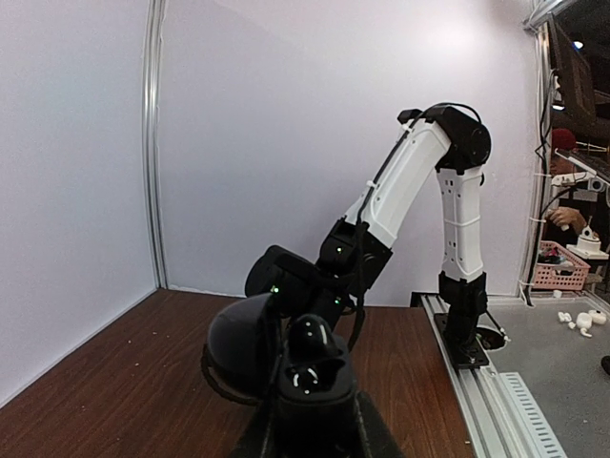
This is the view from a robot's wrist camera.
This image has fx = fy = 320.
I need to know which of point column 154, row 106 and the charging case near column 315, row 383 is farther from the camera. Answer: Point column 154, row 106
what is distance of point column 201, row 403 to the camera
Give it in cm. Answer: About 41.5 cm
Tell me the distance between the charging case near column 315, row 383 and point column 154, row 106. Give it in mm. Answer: About 903 mm
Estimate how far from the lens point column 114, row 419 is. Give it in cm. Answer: About 35.1 cm
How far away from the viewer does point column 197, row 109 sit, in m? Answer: About 0.751 m
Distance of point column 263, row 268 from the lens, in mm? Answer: About 364 mm
